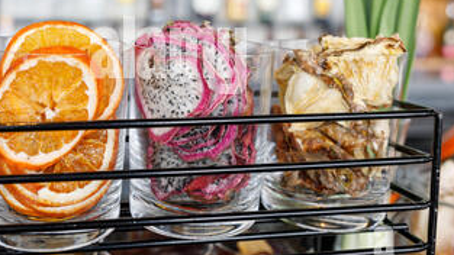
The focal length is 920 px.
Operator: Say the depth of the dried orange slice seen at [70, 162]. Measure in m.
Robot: Approximately 0.474 m.
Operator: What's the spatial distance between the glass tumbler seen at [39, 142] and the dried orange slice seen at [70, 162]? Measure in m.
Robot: Approximately 0.022 m.
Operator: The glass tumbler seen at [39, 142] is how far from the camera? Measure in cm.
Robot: Approximately 46.1 cm.
